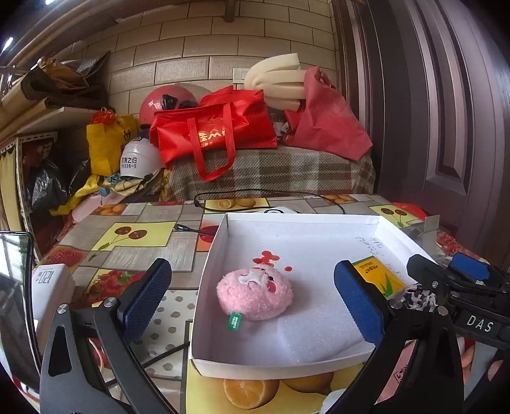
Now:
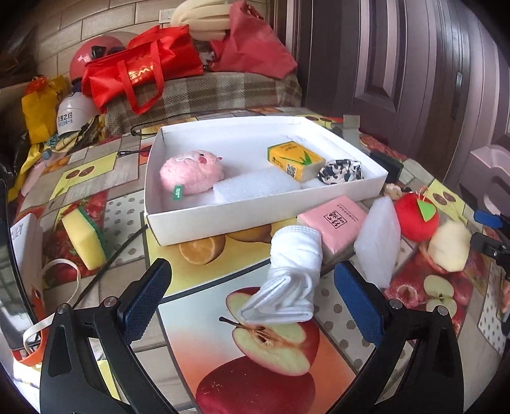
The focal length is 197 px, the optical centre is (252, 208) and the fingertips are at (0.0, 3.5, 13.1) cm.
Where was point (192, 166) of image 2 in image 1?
[257, 295]
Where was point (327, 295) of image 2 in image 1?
out of view
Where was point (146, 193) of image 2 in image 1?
[196, 314]
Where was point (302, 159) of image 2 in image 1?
[383, 288]
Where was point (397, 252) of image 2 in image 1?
out of view
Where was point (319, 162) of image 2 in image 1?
[400, 290]
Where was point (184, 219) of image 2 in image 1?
[237, 369]
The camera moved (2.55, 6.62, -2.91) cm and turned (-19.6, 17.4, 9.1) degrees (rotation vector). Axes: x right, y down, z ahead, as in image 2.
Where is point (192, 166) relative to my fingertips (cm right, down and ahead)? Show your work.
Same point in image 1: (257, 295)
Lens distortion: too large to triangulate
Depth by eye ≈ 20.2 cm
Right of the camera ≈ -6.5 cm
Down from the camera ≈ -4.6 cm
Offset = (right, down, depth) - fingertips = (-6.5, -4.6, 20.2) - (0.0, 3.5, 13.1) = (-6.5, -8.1, 7.1) cm
Between the fingers? no
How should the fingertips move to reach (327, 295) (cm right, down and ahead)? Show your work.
Same point in image 1: out of view, so can't triangulate
Depth by eye ≈ 14.1 cm
Right of the camera ≈ 6.1 cm
Down from the camera ≈ 7.1 cm
Offset = (right, down, depth) - fingertips = (6.1, 7.1, 14.1) - (0.0, 3.5, 13.1) = (6.1, 3.6, 1.0) cm
Between the fingers? no
